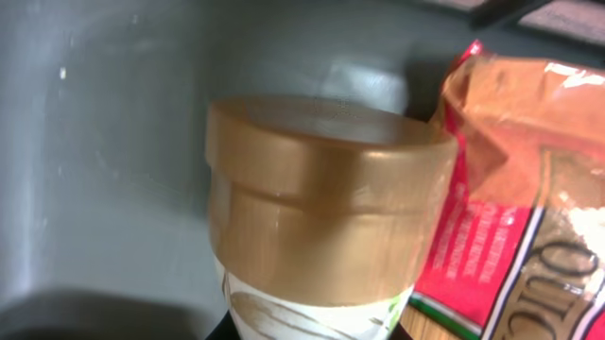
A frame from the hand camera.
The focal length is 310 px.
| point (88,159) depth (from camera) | 0.10m |
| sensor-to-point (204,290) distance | 0.11m |
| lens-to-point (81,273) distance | 0.11m |
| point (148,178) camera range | 0.10m |
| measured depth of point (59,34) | 0.09m |
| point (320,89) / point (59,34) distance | 0.08m |
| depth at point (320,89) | 0.09m |
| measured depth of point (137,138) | 0.10m |
